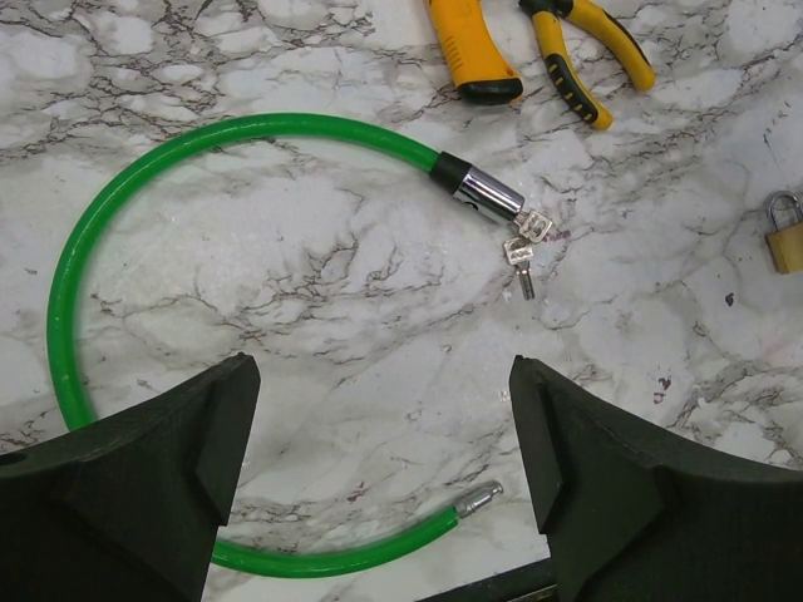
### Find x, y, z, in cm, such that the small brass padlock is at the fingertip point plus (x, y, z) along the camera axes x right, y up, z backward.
27.7, 6.6, -19.7

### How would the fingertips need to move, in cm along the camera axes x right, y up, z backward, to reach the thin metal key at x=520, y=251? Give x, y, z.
7.9, 5.4, -16.3

